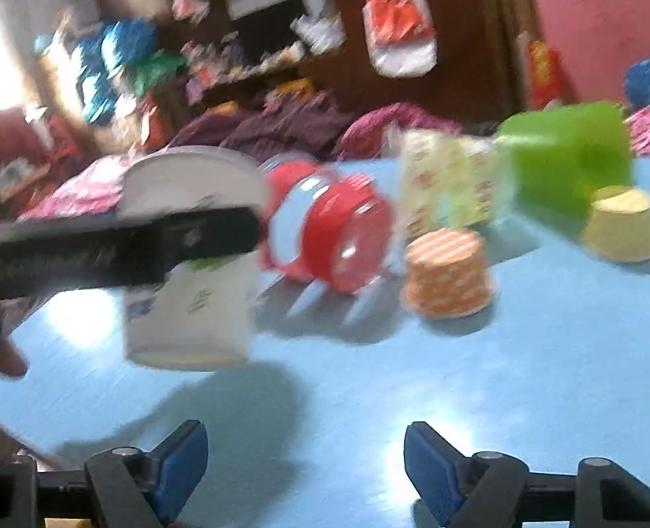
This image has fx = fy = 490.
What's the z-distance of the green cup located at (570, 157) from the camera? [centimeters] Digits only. 26.3
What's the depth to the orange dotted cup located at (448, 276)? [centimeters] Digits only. 22.7
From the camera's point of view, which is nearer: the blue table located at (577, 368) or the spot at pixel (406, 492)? spot at pixel (406, 492)
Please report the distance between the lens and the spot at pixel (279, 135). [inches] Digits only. 53.5
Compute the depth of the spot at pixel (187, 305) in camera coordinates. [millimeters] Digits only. 168
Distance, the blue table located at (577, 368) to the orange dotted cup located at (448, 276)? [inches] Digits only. 2.9
